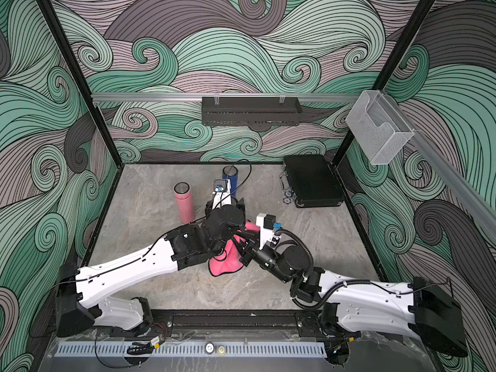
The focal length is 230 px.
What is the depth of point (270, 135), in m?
1.157
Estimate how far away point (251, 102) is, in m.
0.973
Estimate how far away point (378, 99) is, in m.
0.904
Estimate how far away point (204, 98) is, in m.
0.946
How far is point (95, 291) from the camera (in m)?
0.403
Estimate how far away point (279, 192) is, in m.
1.114
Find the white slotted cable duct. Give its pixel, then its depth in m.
(275, 350), 0.707 m
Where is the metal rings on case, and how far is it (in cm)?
(285, 183), 114.6 cm
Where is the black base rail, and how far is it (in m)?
(169, 323), 0.744 m
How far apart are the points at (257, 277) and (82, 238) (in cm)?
73.1
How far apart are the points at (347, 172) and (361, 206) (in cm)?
19.5
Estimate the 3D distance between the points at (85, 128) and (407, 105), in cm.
125.2
